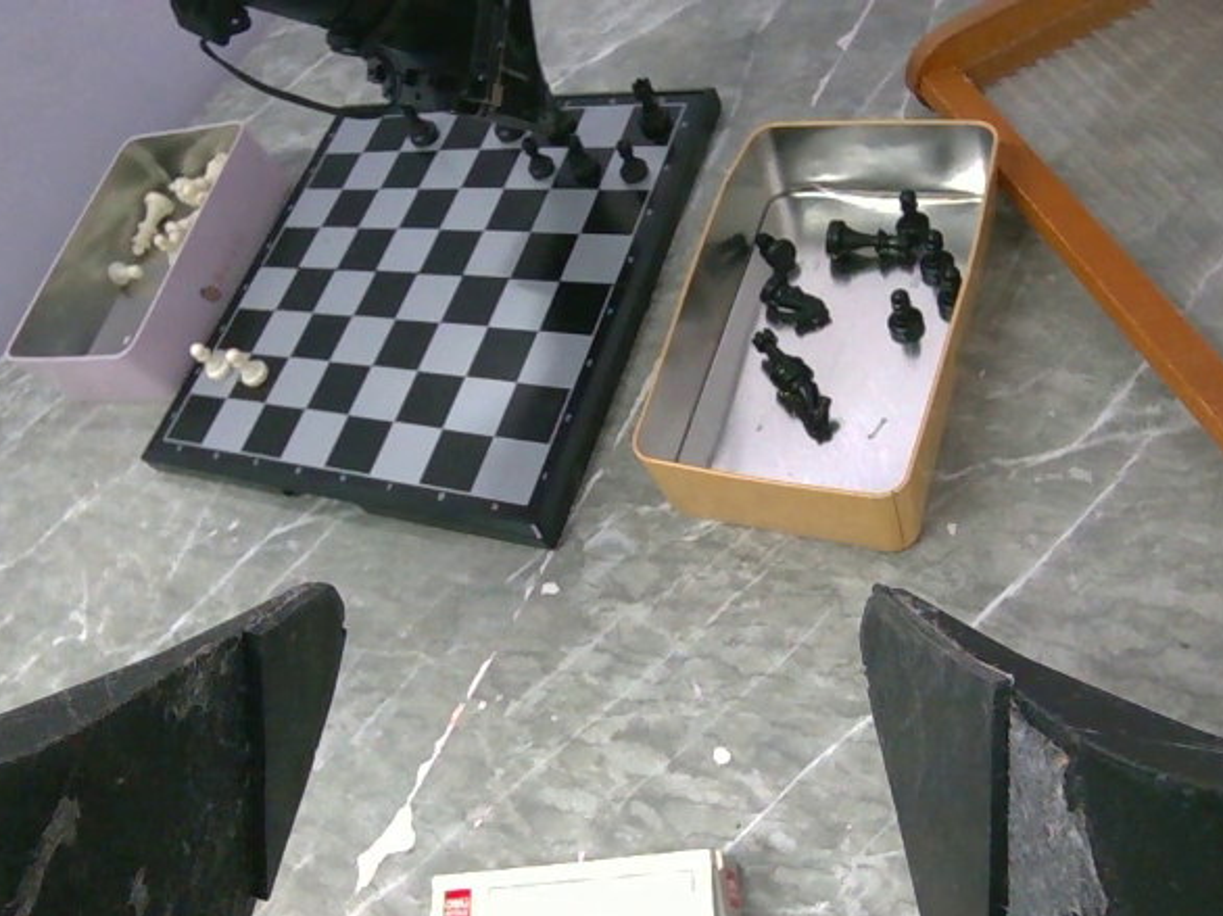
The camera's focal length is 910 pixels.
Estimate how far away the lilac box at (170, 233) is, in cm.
61.1
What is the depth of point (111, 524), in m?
0.540
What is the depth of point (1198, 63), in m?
0.431
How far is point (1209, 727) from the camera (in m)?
0.309
